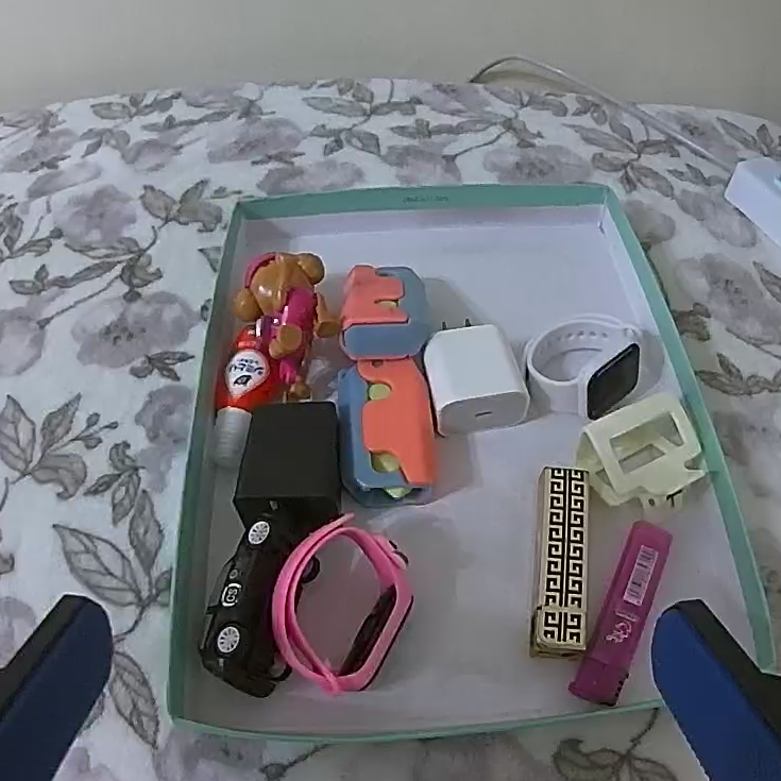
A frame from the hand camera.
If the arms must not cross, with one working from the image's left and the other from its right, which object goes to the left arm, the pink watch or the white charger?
the pink watch
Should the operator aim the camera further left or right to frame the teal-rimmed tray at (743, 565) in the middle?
right
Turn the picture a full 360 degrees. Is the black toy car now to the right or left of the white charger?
left
